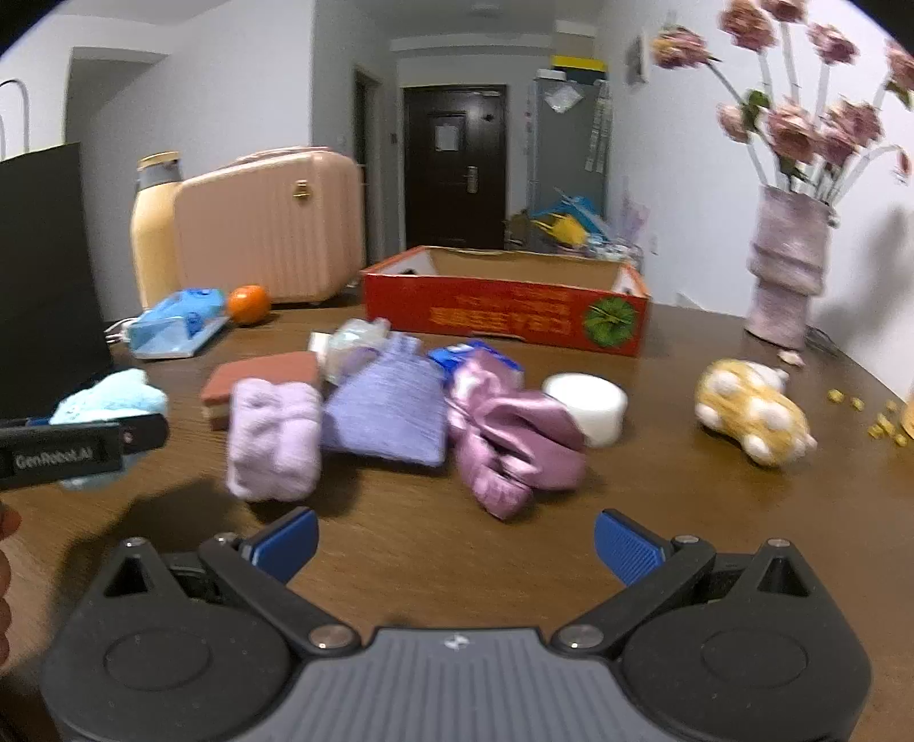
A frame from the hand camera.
nearer the camera, the red cardboard box at x=547, y=299 or the yellow plush toy at x=741, y=403 - the yellow plush toy
the pink satin bow at x=518, y=442 width, estimated - 69 millimeters
